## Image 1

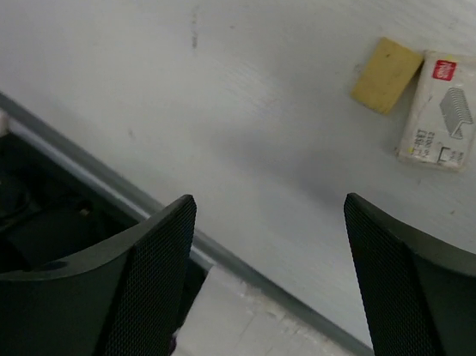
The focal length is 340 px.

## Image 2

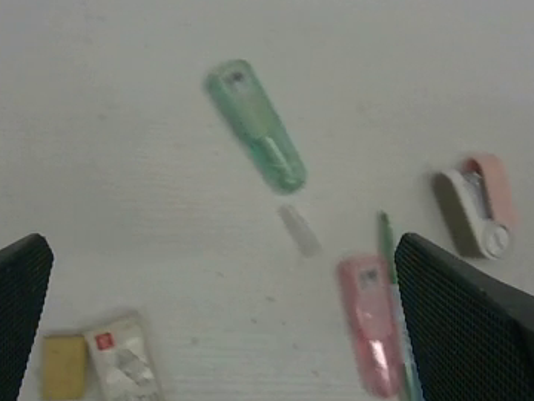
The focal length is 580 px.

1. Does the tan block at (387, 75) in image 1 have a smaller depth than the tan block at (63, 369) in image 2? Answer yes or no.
Yes
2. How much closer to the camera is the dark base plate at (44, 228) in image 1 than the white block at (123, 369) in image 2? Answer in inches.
3.5
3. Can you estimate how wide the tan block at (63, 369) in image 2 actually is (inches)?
0.9
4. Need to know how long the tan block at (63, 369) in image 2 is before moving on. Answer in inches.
1.3
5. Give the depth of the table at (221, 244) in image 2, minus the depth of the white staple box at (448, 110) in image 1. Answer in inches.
7.4
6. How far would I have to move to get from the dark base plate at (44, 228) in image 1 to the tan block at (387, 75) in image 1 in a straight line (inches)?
8.9
